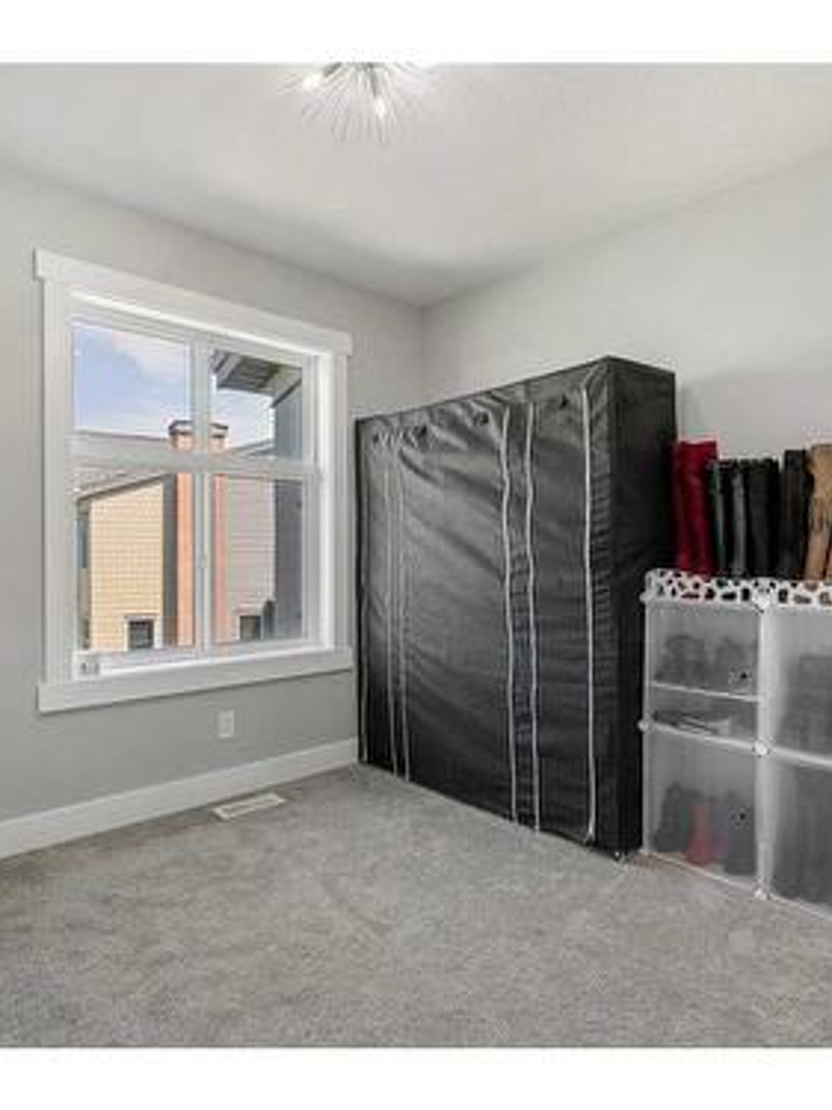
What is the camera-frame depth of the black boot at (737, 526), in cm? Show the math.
Edges: (739, 460), (739, 577)
Real span across the line of sight: about 38.5 cm
Span in pixels = 577 - 460 = 117 px
Focal length: about 710 px
Depth = focal length * real span / span in pixels = 710 * 38.5 / 117 = 233.6 cm
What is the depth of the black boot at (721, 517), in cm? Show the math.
Edges: (723, 460), (719, 575)
Real span across the line of sight: about 38.7 cm
Span in pixels = sqrt((723 - 719)^2 + (575 - 460)^2) = 115 px
Depth = focal length * real span / span in pixels = 710 * 38.7 / 115 = 238.9 cm
